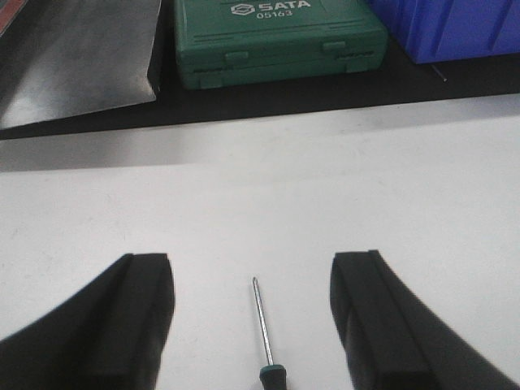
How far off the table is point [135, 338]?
roughly 13.4 inches
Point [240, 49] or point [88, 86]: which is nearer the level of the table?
point [88, 86]
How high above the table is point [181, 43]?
roughly 4.5 inches
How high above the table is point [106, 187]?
roughly 0.0 inches
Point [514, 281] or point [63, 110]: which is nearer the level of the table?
point [514, 281]
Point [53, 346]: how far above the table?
roughly 13.7 inches
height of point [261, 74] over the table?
roughly 2.4 inches
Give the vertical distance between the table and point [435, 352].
roughly 13.5 inches
